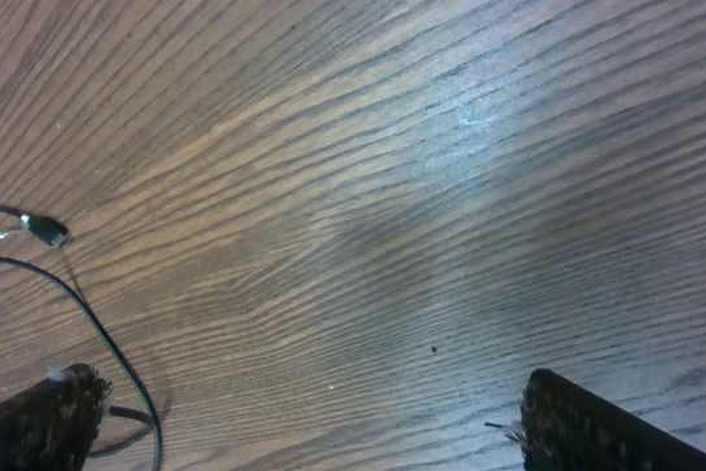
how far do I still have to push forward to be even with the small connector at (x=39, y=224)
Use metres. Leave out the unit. 0.178
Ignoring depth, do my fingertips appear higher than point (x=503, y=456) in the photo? yes
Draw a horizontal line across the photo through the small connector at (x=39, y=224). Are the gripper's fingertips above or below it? below
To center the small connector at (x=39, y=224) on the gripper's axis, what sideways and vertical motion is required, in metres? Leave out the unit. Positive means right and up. -0.182, -0.037
